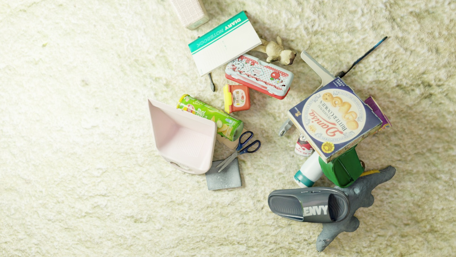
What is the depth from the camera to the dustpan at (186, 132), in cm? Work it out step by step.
Edges: (148, 108), (216, 133)
Actual span across the view ~ 22.2 cm
Span in pixels = sqrt((216 - 148)**2 + (133 - 108)**2) = 72 px
Focal length ~ 330 px
Distance = focal length * actual span / span in pixels = 330 * 22.2 / 72 = 101.8 cm
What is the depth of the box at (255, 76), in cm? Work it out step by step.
Edges: (227, 63), (289, 88)
Actual span across the view ~ 20.0 cm
Span in pixels = sqrt((289 - 227)**2 + (88 - 63)**2) = 67 px
Distance = focal length * actual span / span in pixels = 330 * 20.0 / 67 = 98.5 cm
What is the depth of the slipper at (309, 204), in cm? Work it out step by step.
Edges: (268, 204), (349, 204)
Actual span across the view ~ 24.1 cm
Span in pixels = 349 - 268 = 81 px
Distance = focal length * actual span / span in pixels = 330 * 24.1 / 81 = 98.2 cm
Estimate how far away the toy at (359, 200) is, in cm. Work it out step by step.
Edges: (393, 167), (318, 251)
Actual span across the view ~ 34.6 cm
Span in pixels = sqrt((393 - 318)**2 + (251 - 167)**2) = 113 px
Distance = focal length * actual span / span in pixels = 330 * 34.6 / 113 = 101.0 cm
